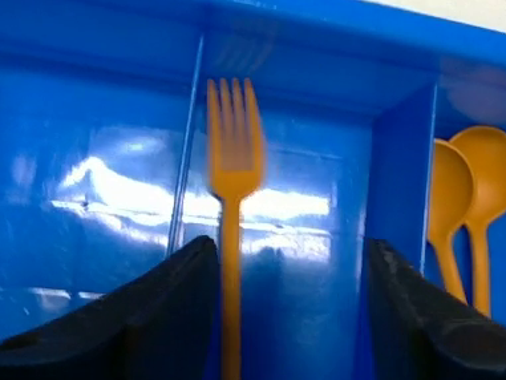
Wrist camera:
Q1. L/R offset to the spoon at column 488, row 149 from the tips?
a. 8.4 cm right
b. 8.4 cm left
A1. a

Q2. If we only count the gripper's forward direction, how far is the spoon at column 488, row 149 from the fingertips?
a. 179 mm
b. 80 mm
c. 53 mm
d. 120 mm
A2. b

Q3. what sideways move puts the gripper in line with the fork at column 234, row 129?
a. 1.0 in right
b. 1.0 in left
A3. b

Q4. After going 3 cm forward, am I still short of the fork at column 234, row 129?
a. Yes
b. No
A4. a

